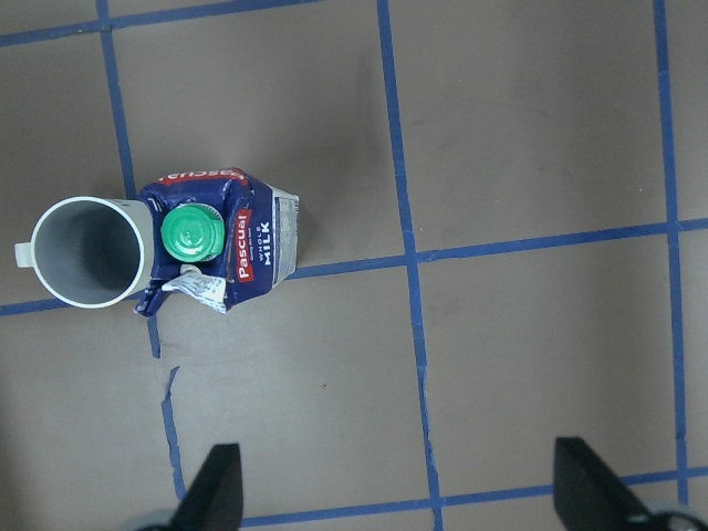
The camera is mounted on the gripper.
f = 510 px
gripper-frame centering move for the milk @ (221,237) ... Left 10.0 cm, then up 5.6 cm.
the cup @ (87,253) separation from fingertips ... 38.4 cm.
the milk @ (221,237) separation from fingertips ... 21.4 cm.
